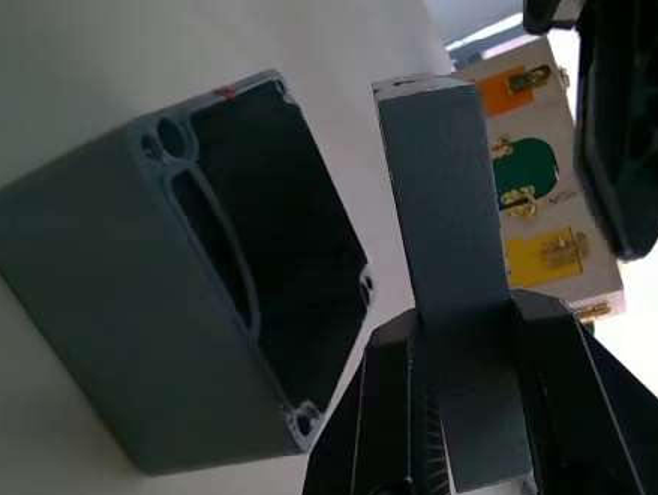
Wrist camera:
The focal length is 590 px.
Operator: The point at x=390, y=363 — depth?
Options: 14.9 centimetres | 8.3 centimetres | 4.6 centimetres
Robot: 8.3 centimetres
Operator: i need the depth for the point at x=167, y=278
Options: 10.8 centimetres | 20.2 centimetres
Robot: 10.8 centimetres
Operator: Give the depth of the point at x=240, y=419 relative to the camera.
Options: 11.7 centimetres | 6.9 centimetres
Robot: 11.7 centimetres
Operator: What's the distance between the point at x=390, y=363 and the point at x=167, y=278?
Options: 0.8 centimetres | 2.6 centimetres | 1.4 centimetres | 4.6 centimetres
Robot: 4.6 centimetres
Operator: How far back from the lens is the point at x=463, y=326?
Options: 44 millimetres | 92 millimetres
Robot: 92 millimetres
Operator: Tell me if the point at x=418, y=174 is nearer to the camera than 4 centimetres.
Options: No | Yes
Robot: No
